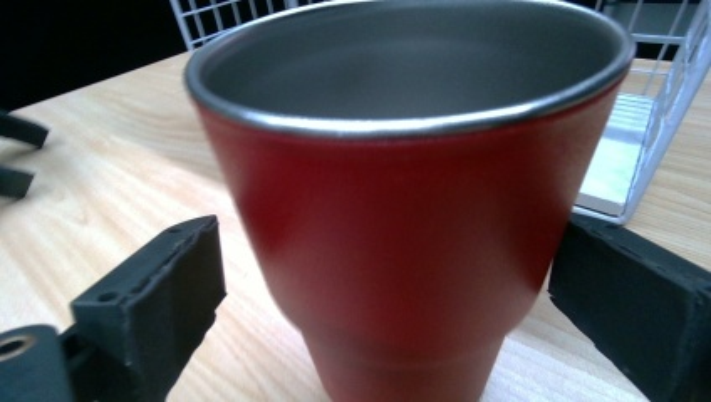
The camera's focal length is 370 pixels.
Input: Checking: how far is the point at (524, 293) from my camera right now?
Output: It's roughly 7.1 centimeters from the lens.
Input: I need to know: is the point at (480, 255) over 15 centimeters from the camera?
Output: no
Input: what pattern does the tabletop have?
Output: light wood grain
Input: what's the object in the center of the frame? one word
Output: cup
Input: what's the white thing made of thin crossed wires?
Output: It's a wire basket or rack.
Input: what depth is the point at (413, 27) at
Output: The camera is 10.9 centimeters from the point at (413, 27).
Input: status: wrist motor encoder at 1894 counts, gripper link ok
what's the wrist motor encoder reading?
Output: 1894 counts
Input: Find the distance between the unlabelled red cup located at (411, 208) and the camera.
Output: I'd estimate 5.5 centimeters.
